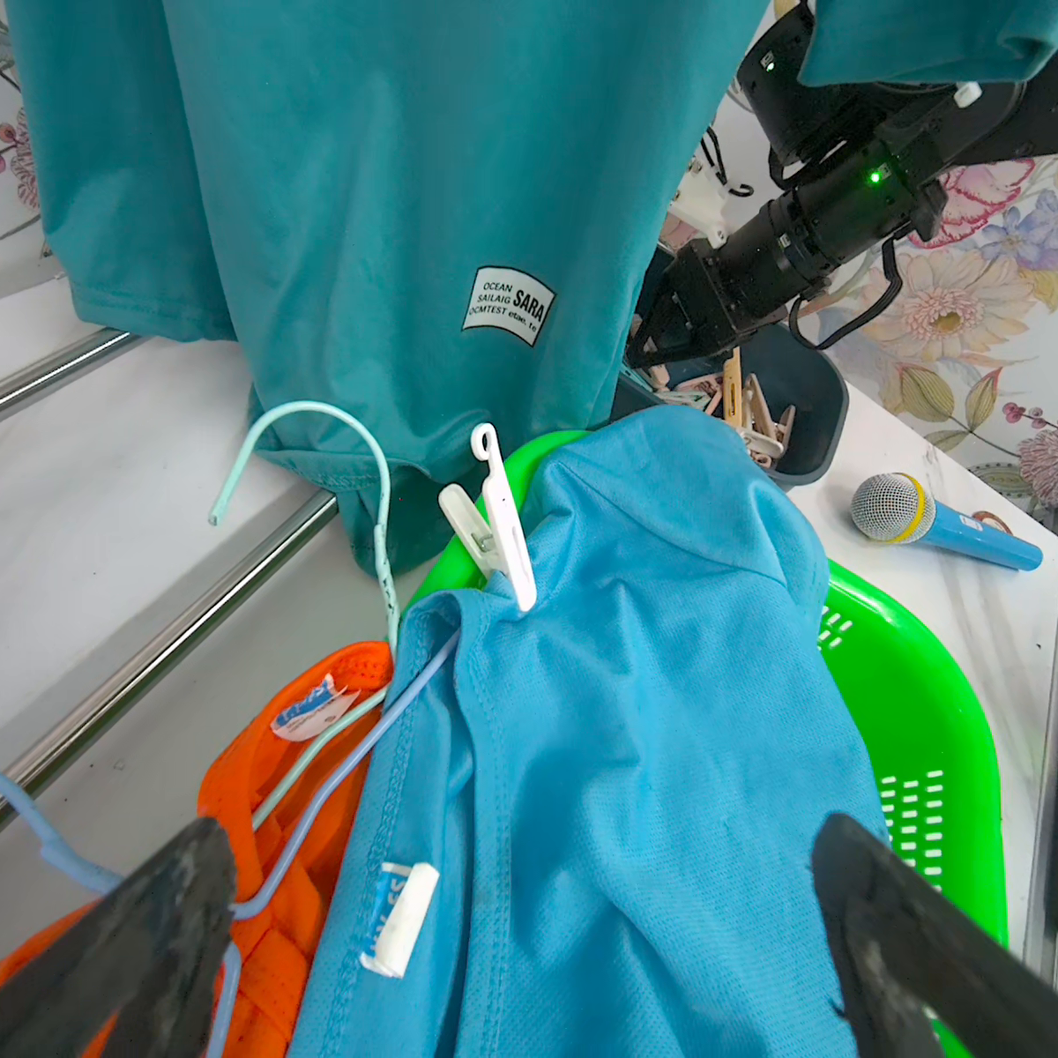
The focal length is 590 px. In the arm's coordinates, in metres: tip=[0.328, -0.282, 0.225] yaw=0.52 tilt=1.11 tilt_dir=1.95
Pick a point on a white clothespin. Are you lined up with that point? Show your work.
White clothespin: pixel (499, 521)
Going straight down, the gripper lands at: (437, 904)
Error right in the image ~ 0.013 m
Error up in the image ~ 0.119 m
Image right, in the arm's axes = (cos(yaw), sin(yaw)) = (cos(0.52), sin(0.52)) = (0.868, 0.497)
Image up, in the arm's axes = (-sin(yaw), cos(yaw)) = (-0.497, 0.868)
Move = error right * image right + error up * image up = 0.013 * (0.868, 0.497) + 0.119 * (-0.497, 0.868) = (-0.048, 0.110) m
Goal = tip + move = (0.328, -0.282) + (-0.048, 0.110) = (0.280, -0.172) m
Distance to move = sqrt((-0.048)**2 + 0.110**2) = 0.120 m
Lined up (within 0.02 m)? 0.120 >= 0.02, so no
